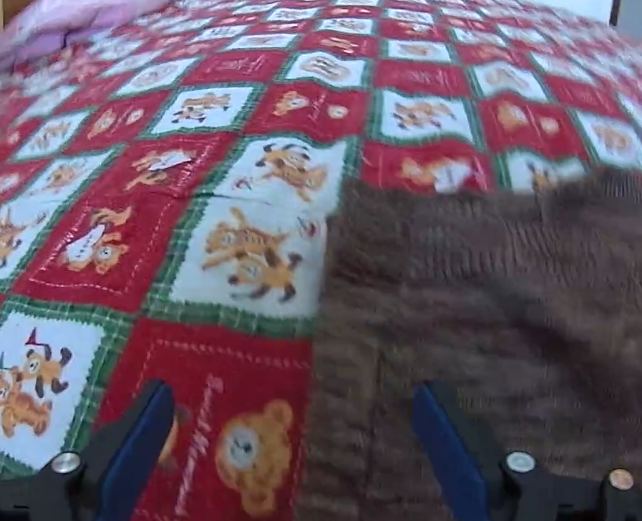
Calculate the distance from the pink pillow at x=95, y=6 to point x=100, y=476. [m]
1.005m
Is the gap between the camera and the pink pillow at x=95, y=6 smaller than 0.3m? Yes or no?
no
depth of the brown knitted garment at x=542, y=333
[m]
0.134m
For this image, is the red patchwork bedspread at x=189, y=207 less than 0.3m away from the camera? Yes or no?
yes
